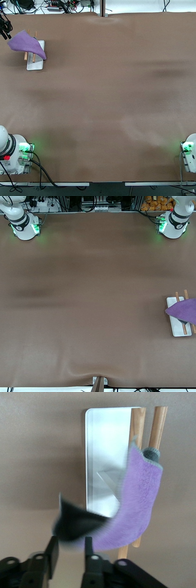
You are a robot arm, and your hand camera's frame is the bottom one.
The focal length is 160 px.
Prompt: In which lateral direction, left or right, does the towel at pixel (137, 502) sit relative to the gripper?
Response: right

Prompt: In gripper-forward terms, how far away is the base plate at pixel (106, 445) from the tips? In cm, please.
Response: around 15.0 cm

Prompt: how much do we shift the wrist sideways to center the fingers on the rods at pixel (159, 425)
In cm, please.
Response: right: 11.0 cm

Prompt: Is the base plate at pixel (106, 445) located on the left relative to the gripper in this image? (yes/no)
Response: no

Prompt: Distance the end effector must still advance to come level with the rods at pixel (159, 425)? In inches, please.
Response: around 1.9 in

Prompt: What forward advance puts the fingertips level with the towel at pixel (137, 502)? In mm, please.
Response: around 39 mm

